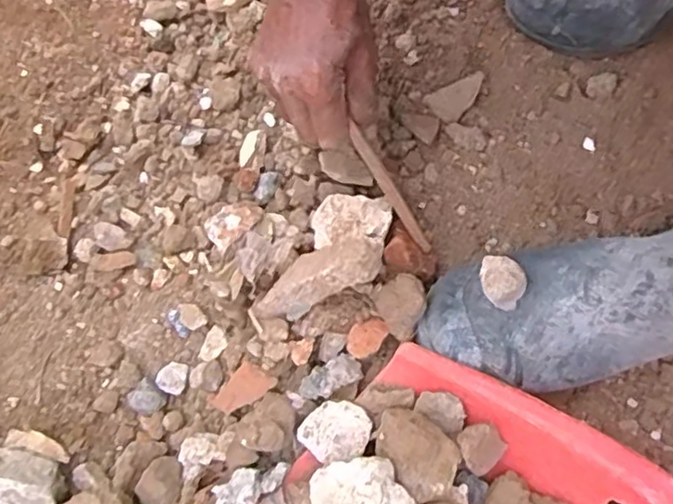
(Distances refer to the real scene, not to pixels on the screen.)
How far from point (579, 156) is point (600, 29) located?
118 millimetres

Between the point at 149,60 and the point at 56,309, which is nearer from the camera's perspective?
the point at 56,309

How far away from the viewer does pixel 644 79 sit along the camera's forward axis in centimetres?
57.5

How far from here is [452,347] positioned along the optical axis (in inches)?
17.65

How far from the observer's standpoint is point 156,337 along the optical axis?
0.520 m

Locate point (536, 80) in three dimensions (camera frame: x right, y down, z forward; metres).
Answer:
(0.183, -0.157, 0.583)

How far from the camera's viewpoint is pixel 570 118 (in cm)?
56.0

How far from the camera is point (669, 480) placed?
0.368 m

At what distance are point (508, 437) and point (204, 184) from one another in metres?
0.307

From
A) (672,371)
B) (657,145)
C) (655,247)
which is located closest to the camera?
(655,247)

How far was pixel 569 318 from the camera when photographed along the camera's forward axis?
0.444 m

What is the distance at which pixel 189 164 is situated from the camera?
1.833 feet

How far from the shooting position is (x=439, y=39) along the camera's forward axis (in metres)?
0.601

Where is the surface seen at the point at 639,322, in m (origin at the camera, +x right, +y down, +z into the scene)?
(0.198, 0.046, 0.416)

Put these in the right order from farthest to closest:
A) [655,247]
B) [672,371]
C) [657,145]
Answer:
[657,145] → [672,371] → [655,247]

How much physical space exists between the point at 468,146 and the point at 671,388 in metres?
0.251

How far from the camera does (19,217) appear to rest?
57.2 centimetres

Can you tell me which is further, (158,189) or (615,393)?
(158,189)

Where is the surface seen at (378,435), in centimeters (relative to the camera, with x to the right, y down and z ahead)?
(2.9, 12.7, 44.1)

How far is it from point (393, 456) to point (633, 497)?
146mm

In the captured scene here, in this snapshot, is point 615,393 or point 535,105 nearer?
point 615,393

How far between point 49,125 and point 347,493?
1.424 ft

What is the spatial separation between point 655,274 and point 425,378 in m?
0.165
